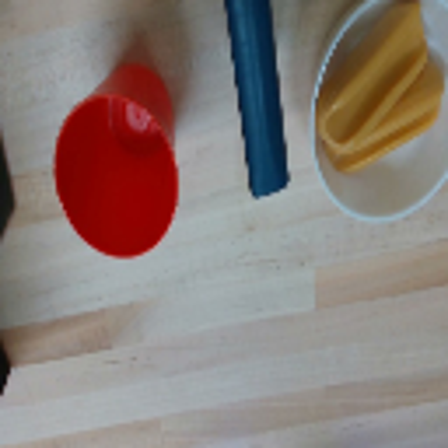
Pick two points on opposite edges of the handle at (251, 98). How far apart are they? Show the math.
Physical size ~ 2.2 cm
Edge pixels: (238, 100), (276, 95)
Size in pixels = sqrt((276 - 238)**2 + (100 - 95)**2) = 38 px
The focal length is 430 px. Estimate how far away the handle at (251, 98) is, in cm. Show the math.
Distance = focal length * physical size / size in pixels = 430 * 2.2 / 38 = 24.9 cm
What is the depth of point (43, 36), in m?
0.304
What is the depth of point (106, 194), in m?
0.280
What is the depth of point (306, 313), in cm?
39.4
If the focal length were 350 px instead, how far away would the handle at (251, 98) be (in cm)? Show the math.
Distance = focal length * physical size / size in pixels = 350 * 2.2 / 38 = 20.3 cm
